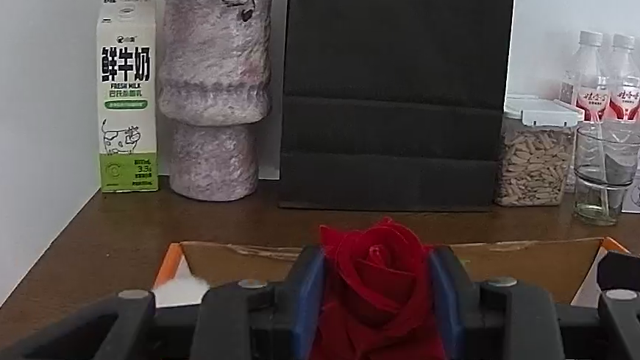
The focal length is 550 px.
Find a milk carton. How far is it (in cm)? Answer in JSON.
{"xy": [127, 157], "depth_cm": 60.4}
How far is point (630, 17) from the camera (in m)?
0.755
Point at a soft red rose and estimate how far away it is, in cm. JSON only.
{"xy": [377, 324], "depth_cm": 13.1}
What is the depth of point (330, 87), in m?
0.609
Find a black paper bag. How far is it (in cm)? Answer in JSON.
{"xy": [397, 34], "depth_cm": 61.0}
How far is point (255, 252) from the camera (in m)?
0.363
